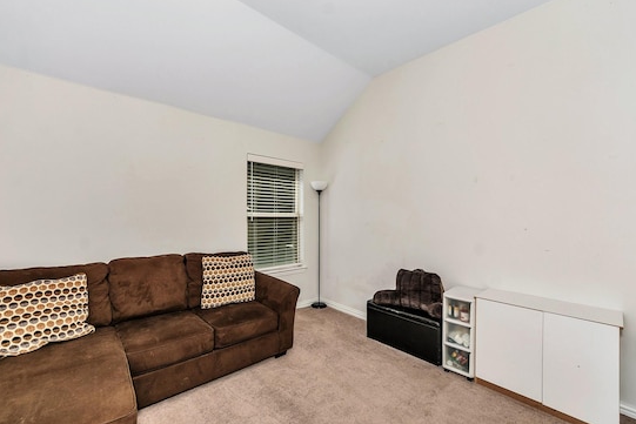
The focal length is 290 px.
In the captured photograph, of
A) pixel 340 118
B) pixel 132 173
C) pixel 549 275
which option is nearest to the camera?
pixel 549 275

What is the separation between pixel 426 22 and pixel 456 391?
2988mm

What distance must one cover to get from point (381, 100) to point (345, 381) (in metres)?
2.94

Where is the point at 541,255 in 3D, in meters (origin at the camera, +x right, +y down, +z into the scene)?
(1.74, 0.34, 2.25)

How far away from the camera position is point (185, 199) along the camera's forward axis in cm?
305

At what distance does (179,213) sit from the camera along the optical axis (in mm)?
3012

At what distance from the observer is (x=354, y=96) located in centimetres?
367

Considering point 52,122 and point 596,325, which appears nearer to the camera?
point 596,325

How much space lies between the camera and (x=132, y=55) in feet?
7.74

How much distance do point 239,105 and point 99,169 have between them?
4.88ft

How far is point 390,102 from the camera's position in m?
3.29

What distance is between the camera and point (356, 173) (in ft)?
12.2

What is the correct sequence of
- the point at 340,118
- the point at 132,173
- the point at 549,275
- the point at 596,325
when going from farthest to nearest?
1. the point at 340,118
2. the point at 132,173
3. the point at 549,275
4. the point at 596,325

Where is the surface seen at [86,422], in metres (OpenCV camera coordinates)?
(-1.00, 0.91, 1.26)

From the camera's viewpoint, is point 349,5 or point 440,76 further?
point 440,76

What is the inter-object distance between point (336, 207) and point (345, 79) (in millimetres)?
1644

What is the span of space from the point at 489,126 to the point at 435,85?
2.35 ft

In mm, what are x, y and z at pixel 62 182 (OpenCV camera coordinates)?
(-2128, -250, 2385)

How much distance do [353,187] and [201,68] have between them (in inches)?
85.2

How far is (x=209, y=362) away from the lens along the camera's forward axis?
2189mm

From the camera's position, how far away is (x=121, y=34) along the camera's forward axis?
2.19 metres

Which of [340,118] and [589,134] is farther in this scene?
[340,118]

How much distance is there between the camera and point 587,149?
6.69 feet
